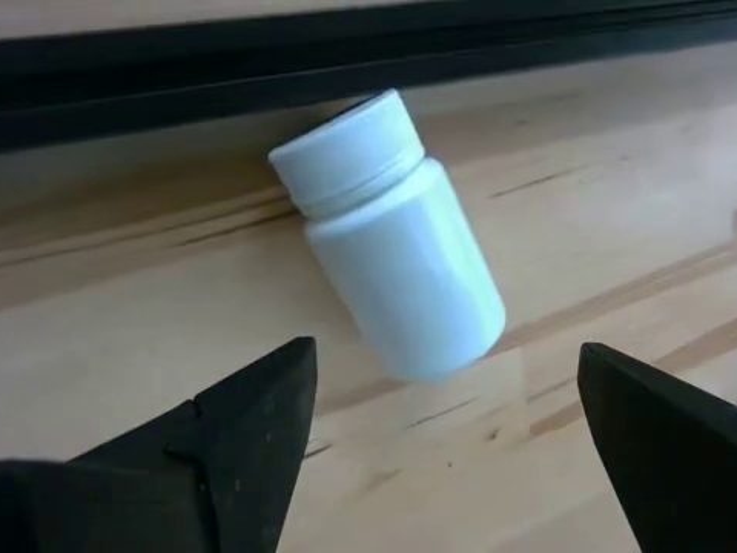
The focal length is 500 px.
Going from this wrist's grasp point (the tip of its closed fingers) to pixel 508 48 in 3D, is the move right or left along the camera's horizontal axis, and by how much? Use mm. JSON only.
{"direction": "right", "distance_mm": 20}

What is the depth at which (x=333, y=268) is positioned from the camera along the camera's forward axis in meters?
0.130

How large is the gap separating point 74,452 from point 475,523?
0.476 feet

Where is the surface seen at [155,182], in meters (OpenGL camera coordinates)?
(-0.054, 0.024, -0.133)

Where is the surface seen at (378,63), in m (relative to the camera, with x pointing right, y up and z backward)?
(0.003, 0.054, -0.126)

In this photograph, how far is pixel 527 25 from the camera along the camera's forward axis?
0.451 ft

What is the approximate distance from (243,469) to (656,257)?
0.188 meters

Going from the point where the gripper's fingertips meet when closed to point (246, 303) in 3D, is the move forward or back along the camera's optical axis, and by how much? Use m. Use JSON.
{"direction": "forward", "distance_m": 0.039}

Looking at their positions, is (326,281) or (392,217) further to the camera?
(326,281)

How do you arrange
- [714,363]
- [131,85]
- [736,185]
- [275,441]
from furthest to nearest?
[714,363] > [736,185] > [131,85] > [275,441]

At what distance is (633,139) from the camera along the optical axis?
0.179 metres

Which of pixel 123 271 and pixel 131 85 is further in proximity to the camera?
pixel 123 271

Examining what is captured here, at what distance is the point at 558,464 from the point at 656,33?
0.551 feet

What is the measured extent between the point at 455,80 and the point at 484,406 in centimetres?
11.6

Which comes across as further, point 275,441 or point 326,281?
point 326,281

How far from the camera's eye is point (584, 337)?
193 mm

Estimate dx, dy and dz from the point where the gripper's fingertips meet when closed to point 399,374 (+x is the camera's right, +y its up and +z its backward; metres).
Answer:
(-0.010, -0.007, -0.033)

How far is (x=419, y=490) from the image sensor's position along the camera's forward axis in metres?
0.184

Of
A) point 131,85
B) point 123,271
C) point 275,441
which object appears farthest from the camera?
point 123,271

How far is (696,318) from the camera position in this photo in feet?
0.700

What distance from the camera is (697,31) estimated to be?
6.20 inches

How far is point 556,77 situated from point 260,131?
0.100 metres

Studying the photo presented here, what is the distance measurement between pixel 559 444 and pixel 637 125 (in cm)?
13.2

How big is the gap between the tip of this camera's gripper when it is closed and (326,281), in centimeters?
5.9

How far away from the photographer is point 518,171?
0.166m

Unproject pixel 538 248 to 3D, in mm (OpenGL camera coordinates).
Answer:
(62, 10, -176)

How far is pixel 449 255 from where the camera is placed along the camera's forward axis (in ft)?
0.407
